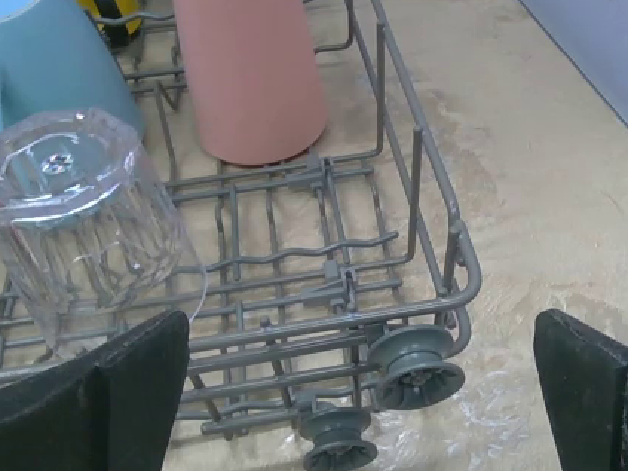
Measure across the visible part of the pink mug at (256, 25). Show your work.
Actual span ≈ 7.0 cm
Edge pixels: (180, 41), (305, 15)
Apparent span = √((305 − 180)² + (41 − 15)²) = 128 px
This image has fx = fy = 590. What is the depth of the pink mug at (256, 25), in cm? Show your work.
Depth = focal length × actual span / apparent span = 590 × 7.0 / 128 = 32.3 cm
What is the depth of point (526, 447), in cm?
26.0
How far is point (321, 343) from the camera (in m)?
0.209
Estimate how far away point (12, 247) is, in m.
0.224
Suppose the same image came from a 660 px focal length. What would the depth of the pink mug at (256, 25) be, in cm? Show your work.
Depth = focal length × actual span / apparent span = 660 × 7.0 / 128 = 36.1 cm
